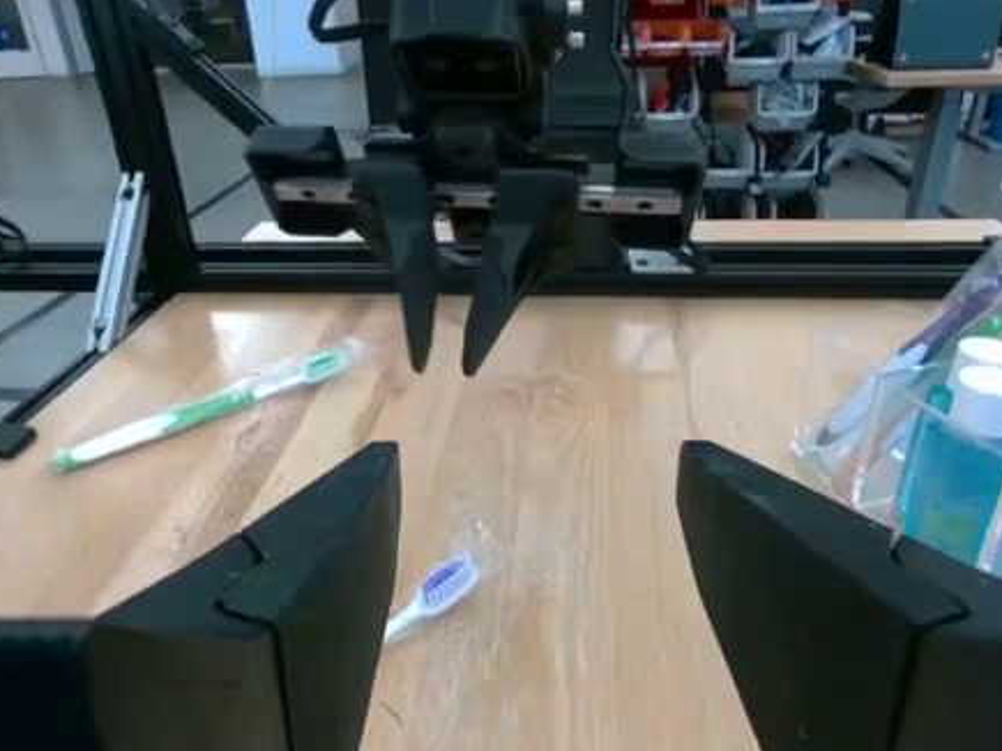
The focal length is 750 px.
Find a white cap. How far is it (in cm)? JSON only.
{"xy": [987, 388], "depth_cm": 28.9}
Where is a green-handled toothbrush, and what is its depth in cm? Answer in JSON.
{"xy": [291, 376], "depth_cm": 50.7}
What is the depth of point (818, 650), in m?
0.071
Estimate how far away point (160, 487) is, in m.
0.413
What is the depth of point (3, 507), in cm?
40.4
